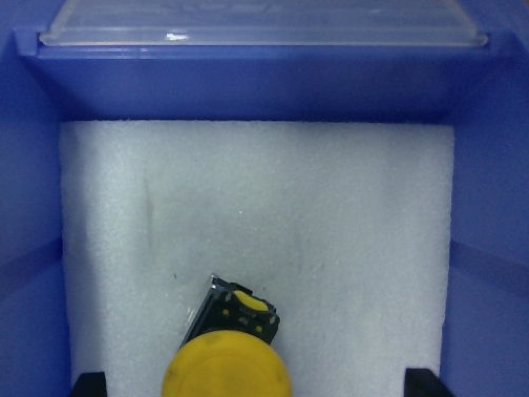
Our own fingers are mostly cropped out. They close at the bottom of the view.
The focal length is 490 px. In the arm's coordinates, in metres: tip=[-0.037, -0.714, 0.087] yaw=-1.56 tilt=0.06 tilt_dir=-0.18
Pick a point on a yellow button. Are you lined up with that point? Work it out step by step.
Yellow button: pixel (226, 385)
Where the gripper would land: (251, 383)
Offset right in the picture ≈ -0.009 m
Offset up in the picture ≈ 0.007 m
Picture right, in the arm's axes = (cos(yaw), sin(yaw)) = (cos(-1.56), sin(-1.56)) = (0.011, -1.000)
Picture up, in the arm's axes = (-sin(yaw), cos(yaw)) = (1.000, 0.011)
Move = offset right × picture right + offset up × picture up = -0.009 × (0.011, -1.000) + 0.007 × (1.000, 0.011) = (0.007, 0.009) m
Target = tip + move = (-0.037, -0.714) + (0.007, 0.009) = (-0.030, -0.705) m
Length of the move = √(0.007² + 0.009²) = 0.011 m
Lined up (within 0.02 m)? 0.011 < 0.02, so yes
